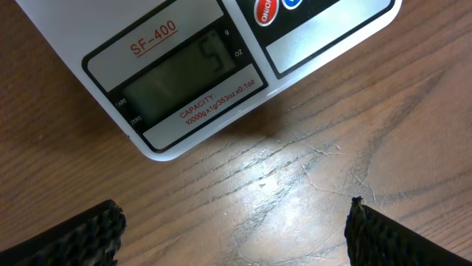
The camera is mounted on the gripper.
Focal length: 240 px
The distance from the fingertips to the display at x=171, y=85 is 6.7 centimetres.
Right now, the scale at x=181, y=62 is 7.3 centimetres from the gripper tips.
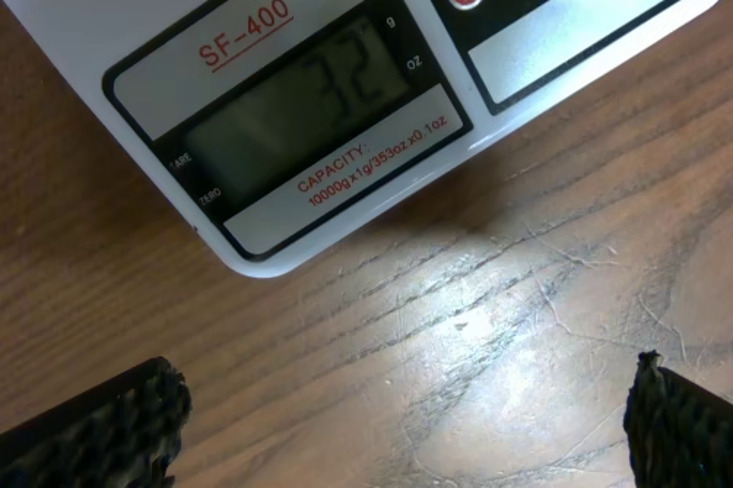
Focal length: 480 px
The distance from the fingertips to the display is 6.8 centimetres.
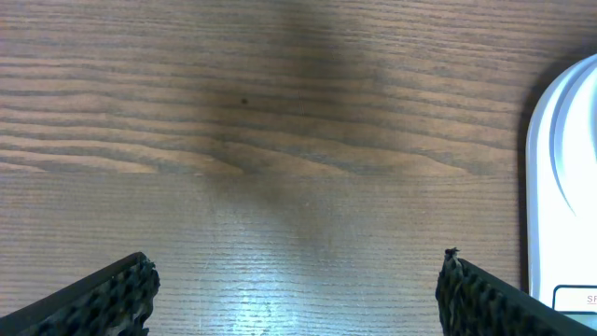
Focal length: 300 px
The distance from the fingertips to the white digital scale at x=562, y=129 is 20.5 centimetres.
